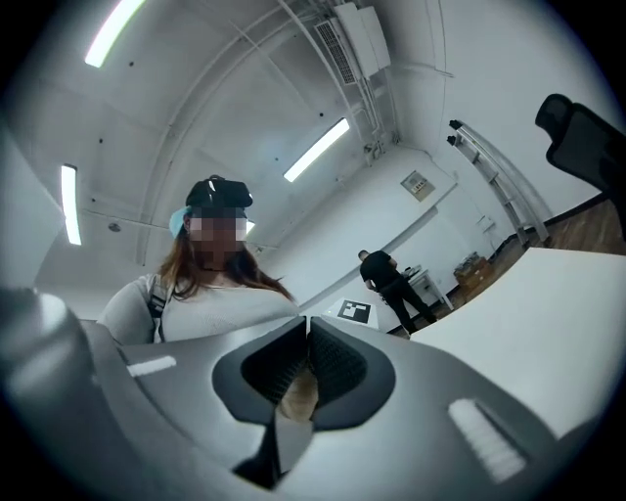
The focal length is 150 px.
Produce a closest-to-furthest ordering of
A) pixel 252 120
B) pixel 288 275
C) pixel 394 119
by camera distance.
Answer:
pixel 252 120 < pixel 394 119 < pixel 288 275

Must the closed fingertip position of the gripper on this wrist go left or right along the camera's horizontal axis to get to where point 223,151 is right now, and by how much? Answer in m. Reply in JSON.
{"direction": "left", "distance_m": 1.238}

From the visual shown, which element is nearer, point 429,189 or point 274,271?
point 429,189

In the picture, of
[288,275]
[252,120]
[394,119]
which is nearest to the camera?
[252,120]

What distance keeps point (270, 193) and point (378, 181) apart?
85.63 inches

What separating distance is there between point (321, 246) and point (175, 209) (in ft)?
9.298

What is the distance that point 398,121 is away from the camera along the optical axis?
213.0 cm

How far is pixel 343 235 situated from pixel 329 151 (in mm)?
1652

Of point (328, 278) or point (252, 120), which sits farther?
point (328, 278)

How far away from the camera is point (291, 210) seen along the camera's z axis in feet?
10.724

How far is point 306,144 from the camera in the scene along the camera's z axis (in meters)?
2.234

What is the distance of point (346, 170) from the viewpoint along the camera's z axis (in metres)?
2.939

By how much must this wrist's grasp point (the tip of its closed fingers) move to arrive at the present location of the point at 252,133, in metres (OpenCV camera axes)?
(-0.820, -1.669, 1.645)

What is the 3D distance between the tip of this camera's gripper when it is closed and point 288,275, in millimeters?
3542

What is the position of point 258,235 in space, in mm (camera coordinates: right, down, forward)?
(-1201, -239, 3331)

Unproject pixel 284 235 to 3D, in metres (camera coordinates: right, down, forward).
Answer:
(-0.678, -0.266, 3.784)

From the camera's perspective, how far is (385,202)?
102.87 inches

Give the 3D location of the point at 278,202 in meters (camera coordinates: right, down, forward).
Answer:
(-0.658, -0.896, 2.934)

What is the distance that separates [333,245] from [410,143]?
2.768 m

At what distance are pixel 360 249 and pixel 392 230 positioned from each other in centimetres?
69.5

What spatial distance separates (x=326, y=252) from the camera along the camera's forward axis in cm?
311.0

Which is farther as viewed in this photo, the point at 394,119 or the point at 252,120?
the point at 394,119

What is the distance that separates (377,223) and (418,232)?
771 millimetres

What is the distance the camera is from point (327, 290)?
2.999m

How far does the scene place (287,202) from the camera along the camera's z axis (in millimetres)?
3028

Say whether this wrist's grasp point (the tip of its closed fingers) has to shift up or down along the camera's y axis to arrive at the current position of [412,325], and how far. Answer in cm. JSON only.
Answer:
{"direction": "down", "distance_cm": 106.5}

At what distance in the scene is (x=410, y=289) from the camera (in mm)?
1755
